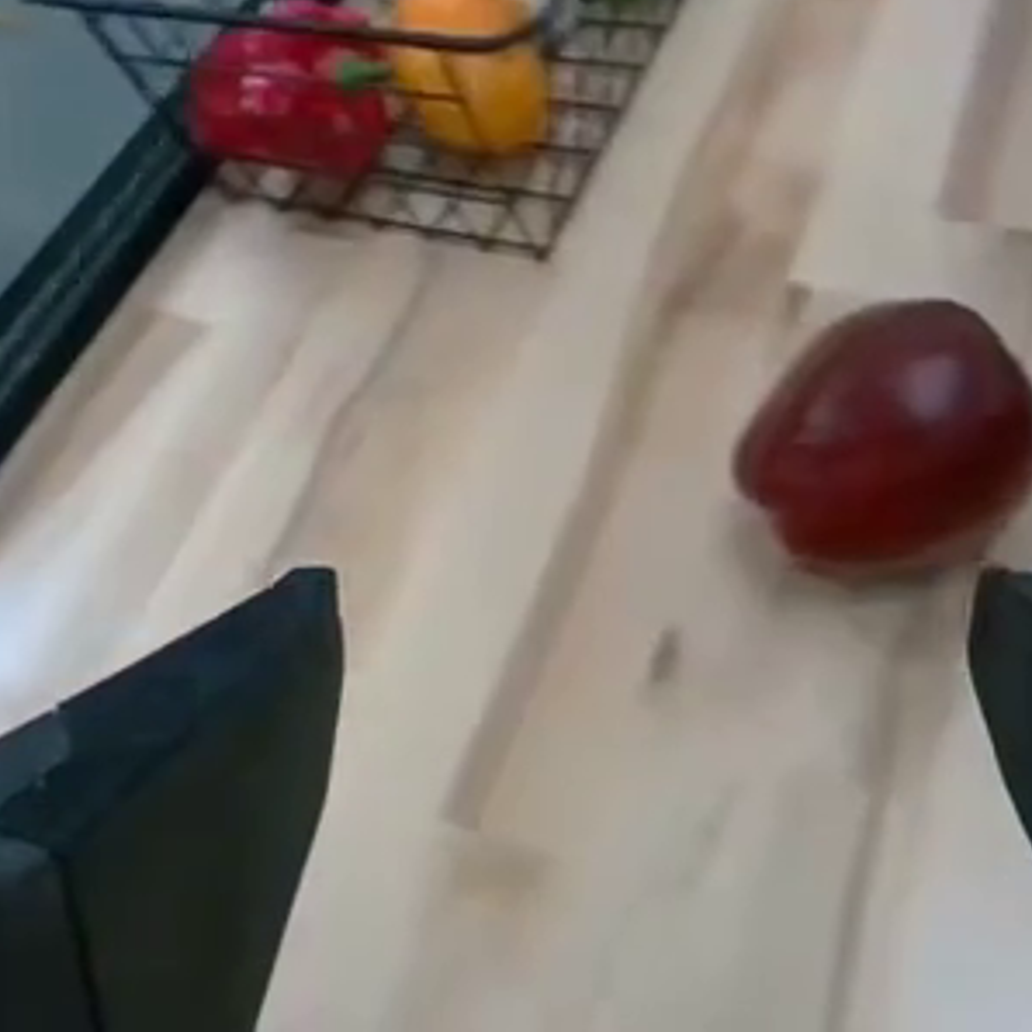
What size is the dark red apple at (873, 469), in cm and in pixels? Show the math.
True span: about 8.0 cm
Endpoints: (791, 552), (999, 344)
Apparent span = sqrt((999 - 791)^2 + (552 - 344)^2) = 294 px
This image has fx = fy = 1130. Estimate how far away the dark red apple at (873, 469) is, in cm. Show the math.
Depth = focal length * true span / apparent span = 1130 * 8.0 / 294 = 30.7 cm
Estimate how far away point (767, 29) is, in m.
0.504
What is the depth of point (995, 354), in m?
0.304
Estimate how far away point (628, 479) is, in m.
0.384
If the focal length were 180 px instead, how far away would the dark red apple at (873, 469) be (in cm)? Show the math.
Depth = focal length * true span / apparent span = 180 * 8.0 / 294 = 4.9 cm
